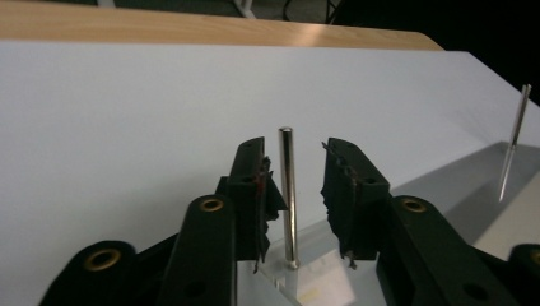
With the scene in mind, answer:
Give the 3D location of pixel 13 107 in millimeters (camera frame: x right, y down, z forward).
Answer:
(-138, -24, 148)

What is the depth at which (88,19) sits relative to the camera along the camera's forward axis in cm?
24.2

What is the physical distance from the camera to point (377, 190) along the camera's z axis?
0.074 m

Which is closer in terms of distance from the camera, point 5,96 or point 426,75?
point 5,96

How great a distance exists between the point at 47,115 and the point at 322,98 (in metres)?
0.200

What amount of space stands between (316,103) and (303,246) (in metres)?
0.133

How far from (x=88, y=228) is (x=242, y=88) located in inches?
5.67

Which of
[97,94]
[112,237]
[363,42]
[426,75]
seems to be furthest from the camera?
[363,42]

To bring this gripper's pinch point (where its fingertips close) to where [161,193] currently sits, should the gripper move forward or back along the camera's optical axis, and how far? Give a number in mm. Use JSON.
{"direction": "forward", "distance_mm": 31}

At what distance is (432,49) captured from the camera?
1.693 feet

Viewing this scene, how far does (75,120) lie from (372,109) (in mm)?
240

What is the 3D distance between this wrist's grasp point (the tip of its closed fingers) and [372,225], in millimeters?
43

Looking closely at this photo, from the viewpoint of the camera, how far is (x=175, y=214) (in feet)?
0.460

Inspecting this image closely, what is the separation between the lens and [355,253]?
8.0 cm

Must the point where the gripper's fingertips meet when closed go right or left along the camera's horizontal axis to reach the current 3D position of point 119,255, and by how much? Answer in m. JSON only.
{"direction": "left", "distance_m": 0.041}

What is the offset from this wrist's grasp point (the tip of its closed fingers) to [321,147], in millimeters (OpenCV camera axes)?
(29, -12, 96)

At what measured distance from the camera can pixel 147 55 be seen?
210 mm

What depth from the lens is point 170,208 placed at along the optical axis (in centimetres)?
14.1

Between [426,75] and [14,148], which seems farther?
[426,75]

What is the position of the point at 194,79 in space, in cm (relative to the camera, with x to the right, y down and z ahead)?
(-5.8, -5.6, 21.0)

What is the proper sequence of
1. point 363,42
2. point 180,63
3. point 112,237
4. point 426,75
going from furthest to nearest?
point 363,42 → point 426,75 → point 180,63 → point 112,237

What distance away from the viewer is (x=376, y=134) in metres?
0.244

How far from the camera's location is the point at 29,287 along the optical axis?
104 millimetres

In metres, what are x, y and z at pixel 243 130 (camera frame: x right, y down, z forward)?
(-0.018, -0.016, 0.194)

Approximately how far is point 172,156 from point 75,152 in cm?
4.8

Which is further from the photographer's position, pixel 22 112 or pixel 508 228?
pixel 508 228

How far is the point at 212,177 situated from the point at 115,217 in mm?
53
